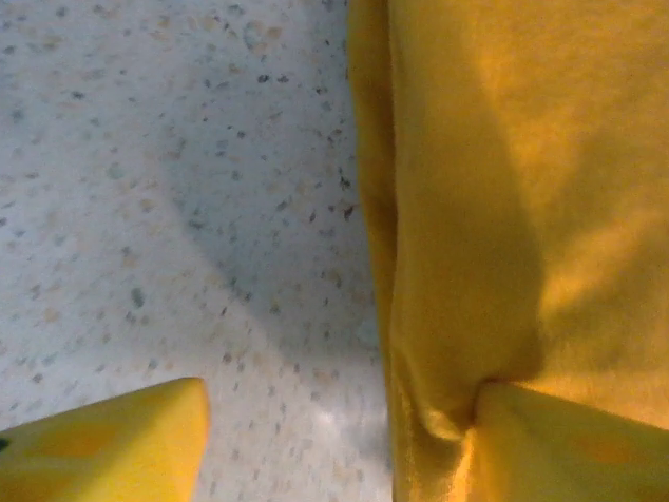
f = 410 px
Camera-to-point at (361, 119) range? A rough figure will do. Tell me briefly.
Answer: 95 mm, roughly.
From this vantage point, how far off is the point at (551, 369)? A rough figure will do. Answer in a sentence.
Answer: I'd say 91 mm.
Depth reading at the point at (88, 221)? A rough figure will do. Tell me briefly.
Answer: Roughly 107 mm from the viewpoint.
